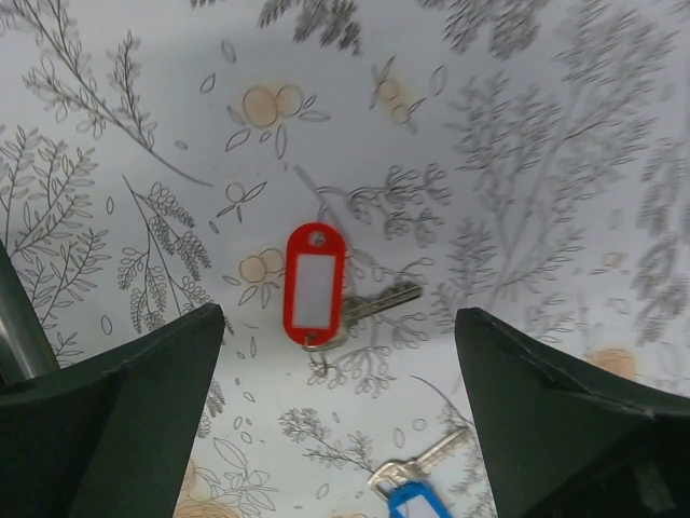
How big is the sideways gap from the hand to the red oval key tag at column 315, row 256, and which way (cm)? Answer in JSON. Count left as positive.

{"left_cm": 0.8}

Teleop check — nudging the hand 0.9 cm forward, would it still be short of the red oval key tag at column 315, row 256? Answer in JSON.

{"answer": true}

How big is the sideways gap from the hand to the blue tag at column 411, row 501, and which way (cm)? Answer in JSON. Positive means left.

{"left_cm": -3.4}

